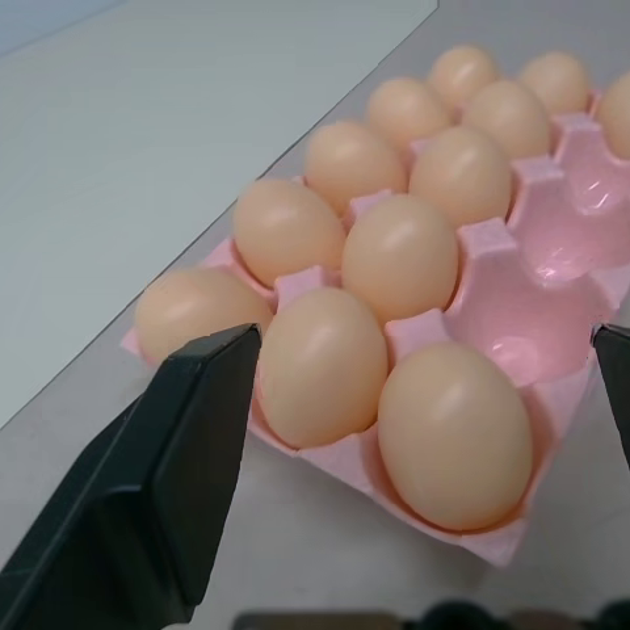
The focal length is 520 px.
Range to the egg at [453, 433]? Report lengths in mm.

~118 mm

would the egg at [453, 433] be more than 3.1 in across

No

